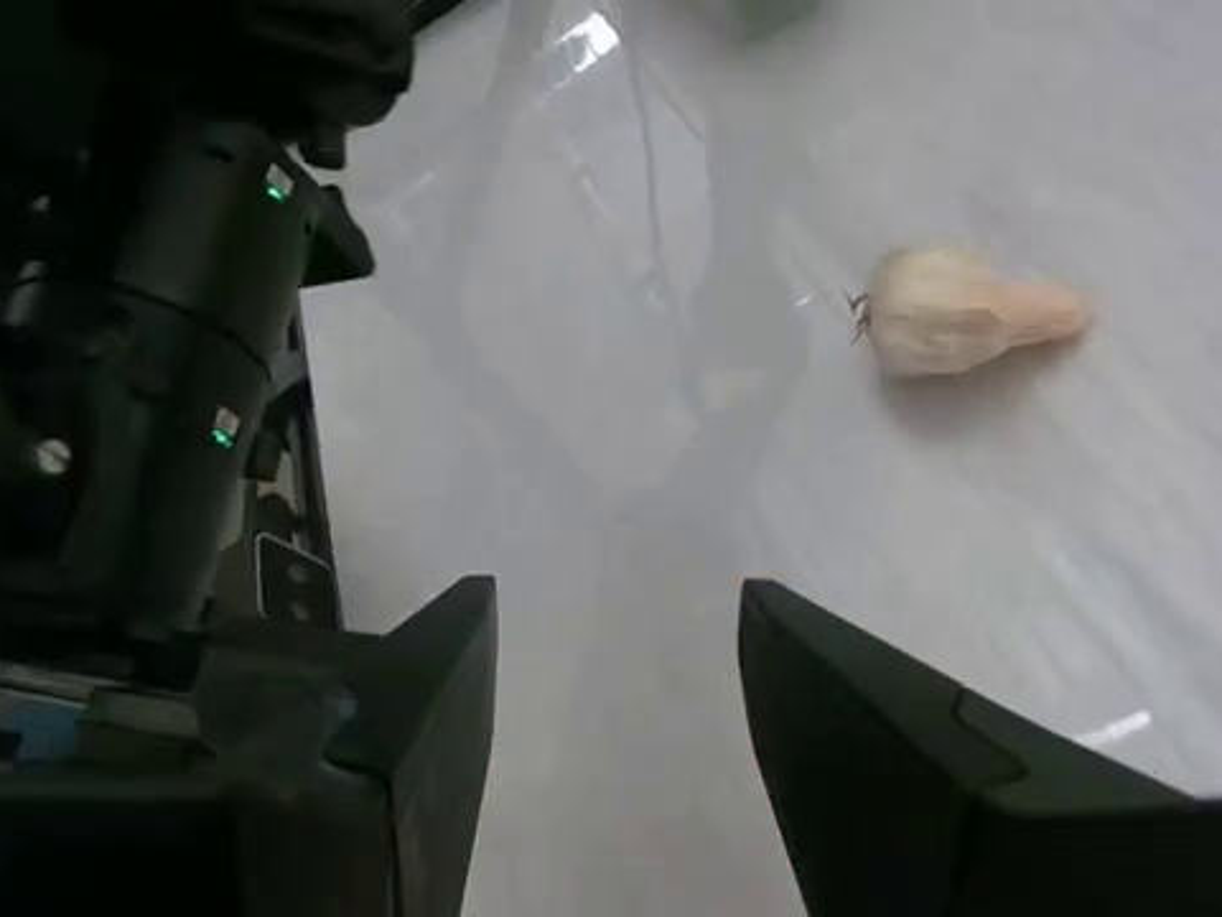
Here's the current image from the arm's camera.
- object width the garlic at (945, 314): 3.4 cm
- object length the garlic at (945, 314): 6.9 cm
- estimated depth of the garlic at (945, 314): 24.2 cm
